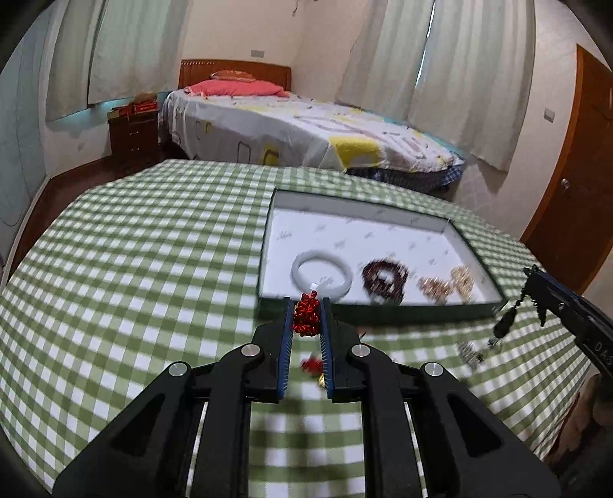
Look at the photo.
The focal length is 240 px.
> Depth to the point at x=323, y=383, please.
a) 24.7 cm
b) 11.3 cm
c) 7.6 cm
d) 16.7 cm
d
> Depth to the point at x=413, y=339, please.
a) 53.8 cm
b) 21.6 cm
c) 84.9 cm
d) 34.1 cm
b
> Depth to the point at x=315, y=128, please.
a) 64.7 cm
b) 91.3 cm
a
